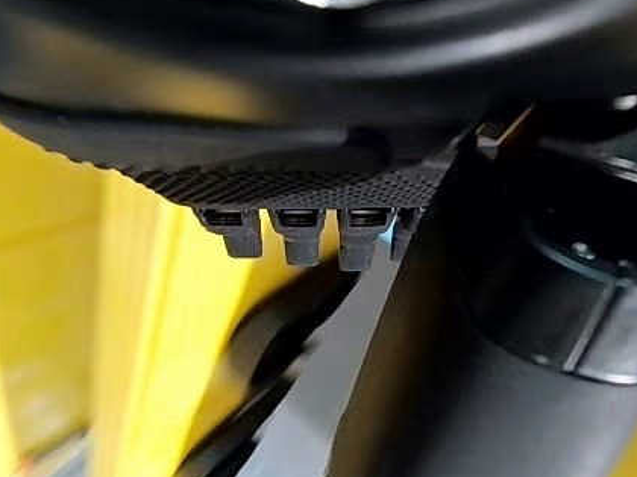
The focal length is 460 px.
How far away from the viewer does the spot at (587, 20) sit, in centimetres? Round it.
5 cm.

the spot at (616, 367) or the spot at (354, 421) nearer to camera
The spot at (616, 367).

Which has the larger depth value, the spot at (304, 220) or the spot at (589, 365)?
The spot at (304, 220).

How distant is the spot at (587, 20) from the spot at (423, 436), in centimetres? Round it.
5 cm.

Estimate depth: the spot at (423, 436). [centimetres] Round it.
6 cm.

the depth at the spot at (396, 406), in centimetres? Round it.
6 cm.

